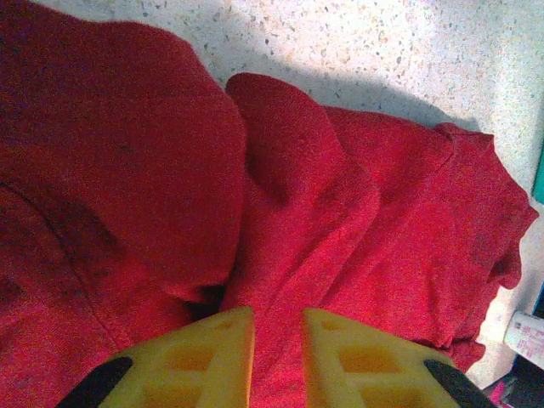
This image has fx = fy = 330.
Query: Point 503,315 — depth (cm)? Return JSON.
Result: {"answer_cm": 51.5}
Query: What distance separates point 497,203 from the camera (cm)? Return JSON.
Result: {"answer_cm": 34.4}
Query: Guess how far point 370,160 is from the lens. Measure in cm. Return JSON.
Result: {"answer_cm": 18.6}
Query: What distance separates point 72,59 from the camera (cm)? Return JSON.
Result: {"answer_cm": 8.2}
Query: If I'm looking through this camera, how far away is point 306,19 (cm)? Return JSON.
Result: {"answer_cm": 15.9}
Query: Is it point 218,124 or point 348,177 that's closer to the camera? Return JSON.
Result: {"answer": "point 218,124"}
